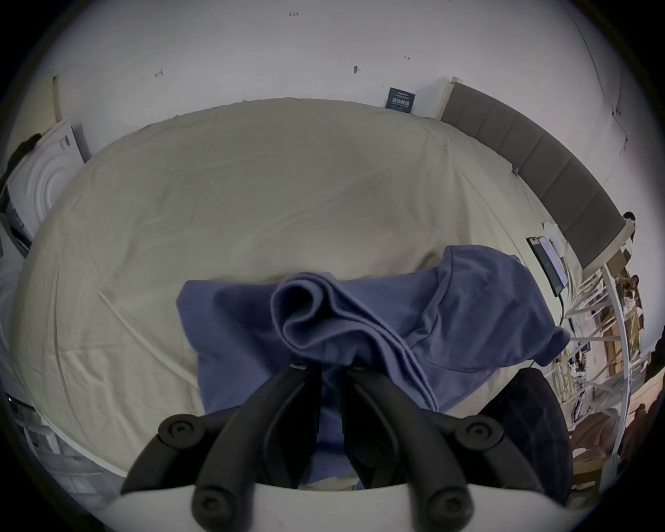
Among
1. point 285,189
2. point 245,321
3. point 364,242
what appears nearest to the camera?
point 245,321

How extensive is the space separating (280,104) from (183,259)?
73.3cm

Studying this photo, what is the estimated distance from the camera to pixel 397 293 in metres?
0.181

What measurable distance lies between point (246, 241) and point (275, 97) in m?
0.956

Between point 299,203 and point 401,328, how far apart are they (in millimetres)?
185

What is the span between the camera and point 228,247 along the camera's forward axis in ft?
0.616

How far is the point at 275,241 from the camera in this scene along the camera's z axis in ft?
0.657

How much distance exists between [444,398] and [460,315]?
84 millimetres

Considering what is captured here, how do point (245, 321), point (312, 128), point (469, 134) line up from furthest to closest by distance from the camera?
1. point (469, 134)
2. point (312, 128)
3. point (245, 321)

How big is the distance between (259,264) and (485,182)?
23.85 inches

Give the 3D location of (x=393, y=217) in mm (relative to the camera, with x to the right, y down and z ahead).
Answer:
(82, -67, 252)

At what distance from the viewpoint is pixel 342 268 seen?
0.196 meters

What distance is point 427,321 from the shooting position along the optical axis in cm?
16.8

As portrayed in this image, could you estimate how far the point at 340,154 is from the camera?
331 mm

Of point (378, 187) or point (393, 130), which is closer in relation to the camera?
point (378, 187)

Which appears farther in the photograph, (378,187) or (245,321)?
(378,187)

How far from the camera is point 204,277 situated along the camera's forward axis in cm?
16.6

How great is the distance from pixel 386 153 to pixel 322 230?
0.283 metres

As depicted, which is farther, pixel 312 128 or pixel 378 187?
pixel 312 128

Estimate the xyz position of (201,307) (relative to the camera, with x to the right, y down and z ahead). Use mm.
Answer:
(-113, 35, 143)

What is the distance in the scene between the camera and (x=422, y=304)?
0.181 metres

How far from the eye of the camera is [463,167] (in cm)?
43.5

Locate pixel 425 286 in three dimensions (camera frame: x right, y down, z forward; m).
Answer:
(0.095, 0.021, 0.188)
